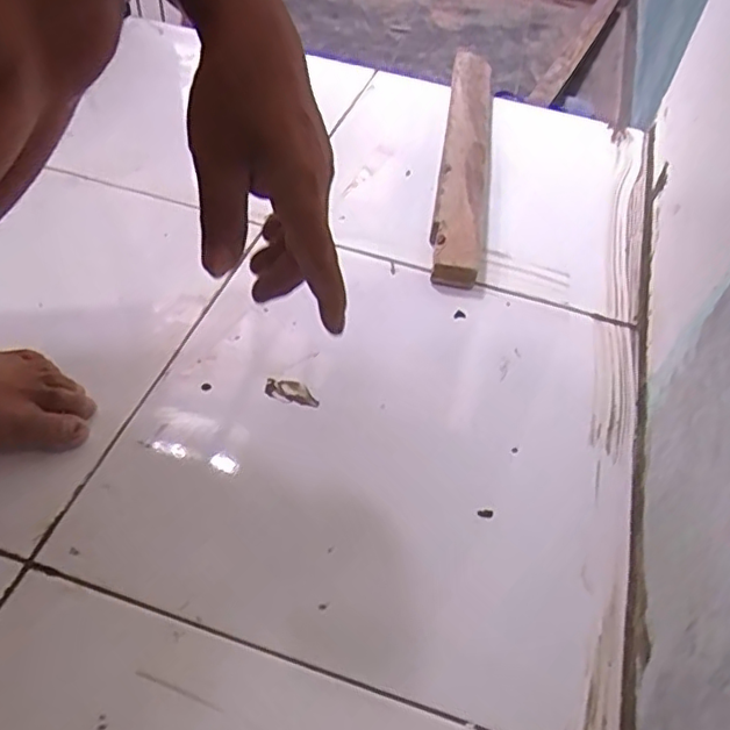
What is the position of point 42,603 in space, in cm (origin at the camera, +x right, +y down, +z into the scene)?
(-20.8, 15.4, 43.8)

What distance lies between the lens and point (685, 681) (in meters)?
0.36

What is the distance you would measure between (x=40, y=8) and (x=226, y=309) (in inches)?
12.17

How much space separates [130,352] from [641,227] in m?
0.57

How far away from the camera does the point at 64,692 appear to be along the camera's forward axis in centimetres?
40.6

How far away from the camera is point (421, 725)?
410 millimetres

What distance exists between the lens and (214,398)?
22.26 inches

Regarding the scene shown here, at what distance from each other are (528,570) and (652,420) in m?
0.16

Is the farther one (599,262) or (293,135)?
(599,262)

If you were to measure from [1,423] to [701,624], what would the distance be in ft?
1.56

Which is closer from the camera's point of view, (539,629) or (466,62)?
(539,629)

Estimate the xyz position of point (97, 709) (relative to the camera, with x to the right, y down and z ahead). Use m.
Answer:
(-0.158, 0.204, 0.401)

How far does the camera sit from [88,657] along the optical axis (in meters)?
0.42

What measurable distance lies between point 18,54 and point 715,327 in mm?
463

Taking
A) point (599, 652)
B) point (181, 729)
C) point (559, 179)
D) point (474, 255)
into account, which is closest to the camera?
point (181, 729)

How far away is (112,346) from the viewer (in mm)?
608

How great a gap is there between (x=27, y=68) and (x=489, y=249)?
0.49 metres

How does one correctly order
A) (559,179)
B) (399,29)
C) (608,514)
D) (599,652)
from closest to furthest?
1. (599,652)
2. (608,514)
3. (559,179)
4. (399,29)

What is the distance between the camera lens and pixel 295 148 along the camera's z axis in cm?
34.5

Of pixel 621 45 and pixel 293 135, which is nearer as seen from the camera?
pixel 293 135

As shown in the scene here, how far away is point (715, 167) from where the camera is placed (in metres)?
0.72

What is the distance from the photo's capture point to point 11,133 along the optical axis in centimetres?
38.2

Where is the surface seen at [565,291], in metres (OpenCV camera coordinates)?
(0.205, -0.075, 0.692)
